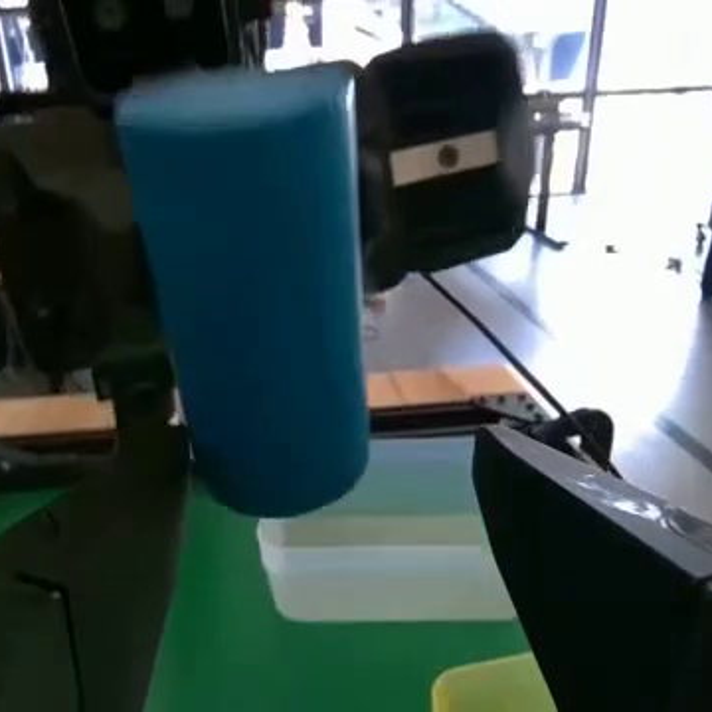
From fingertips to the yellow bin near <499, 685>, what's the distance? Reply in plain English. roughly 26.1 centimeters
how far up or down should you move the gripper, in its own frame, to line up on the blue cylinder near <236, 135>? Reply in plain English. 5.3 centimeters up relative to the gripper axis.
Sideways, where's the blue cylinder near <236, 135> compared to the fingertips? Reply in plain English. Should be 1.6 centimeters left.
